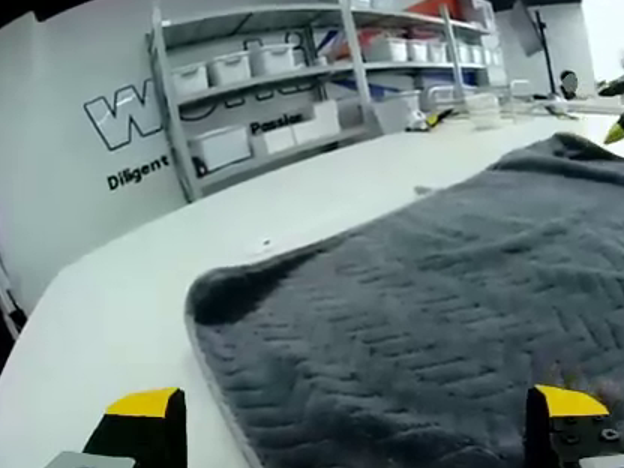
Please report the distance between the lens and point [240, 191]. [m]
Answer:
About 0.835 metres.
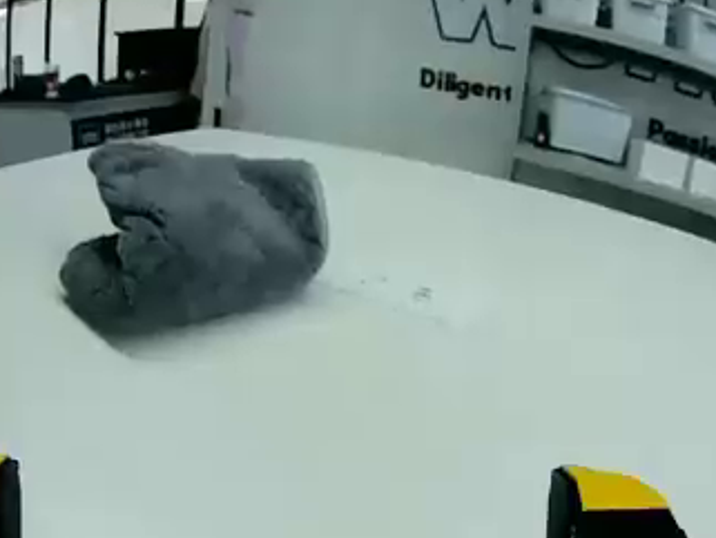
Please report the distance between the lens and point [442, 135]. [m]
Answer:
About 2.543 metres.
